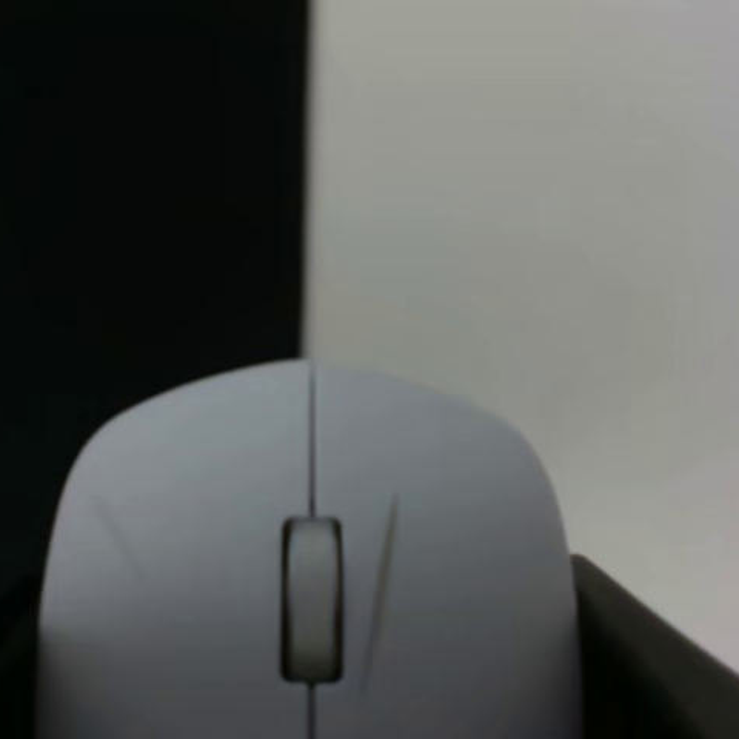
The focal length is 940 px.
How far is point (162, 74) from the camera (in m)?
0.211
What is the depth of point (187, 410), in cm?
10.6
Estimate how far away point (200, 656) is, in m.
0.099
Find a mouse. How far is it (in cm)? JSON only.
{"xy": [308, 575], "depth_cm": 10.0}
